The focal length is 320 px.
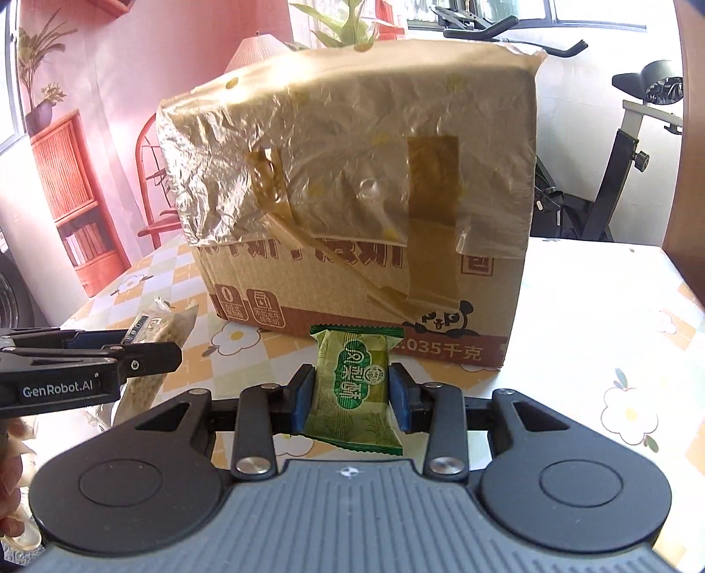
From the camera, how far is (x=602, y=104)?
0.708 metres

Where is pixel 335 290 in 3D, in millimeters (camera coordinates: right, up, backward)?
(-11, -1, -241)

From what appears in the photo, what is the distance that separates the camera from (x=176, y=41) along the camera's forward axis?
1.911ft

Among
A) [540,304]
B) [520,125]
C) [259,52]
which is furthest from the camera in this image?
[259,52]

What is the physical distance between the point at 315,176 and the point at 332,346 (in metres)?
0.110

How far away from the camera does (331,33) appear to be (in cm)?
73.0

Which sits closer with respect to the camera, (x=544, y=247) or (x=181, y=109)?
(x=181, y=109)

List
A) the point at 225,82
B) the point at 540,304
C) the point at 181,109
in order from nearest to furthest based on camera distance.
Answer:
the point at 225,82
the point at 181,109
the point at 540,304

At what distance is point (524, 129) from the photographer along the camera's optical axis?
135 millimetres

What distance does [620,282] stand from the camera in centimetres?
28.7

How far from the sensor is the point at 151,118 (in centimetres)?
66.6

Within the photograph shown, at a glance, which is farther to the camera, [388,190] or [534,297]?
[534,297]

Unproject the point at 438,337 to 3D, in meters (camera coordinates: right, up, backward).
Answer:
(0.064, -0.035, -0.231)

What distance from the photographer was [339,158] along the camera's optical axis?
0.591 ft

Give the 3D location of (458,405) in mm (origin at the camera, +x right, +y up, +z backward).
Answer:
(29, -31, -79)

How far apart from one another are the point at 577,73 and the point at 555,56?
0.387 feet

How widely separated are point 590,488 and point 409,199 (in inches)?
6.47

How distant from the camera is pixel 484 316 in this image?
0.677 ft

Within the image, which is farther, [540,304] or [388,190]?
[540,304]

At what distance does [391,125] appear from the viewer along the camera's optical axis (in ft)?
0.521

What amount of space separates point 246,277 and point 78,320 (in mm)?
375

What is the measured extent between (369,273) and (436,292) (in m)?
0.047

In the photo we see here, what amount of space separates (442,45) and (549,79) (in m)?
1.217
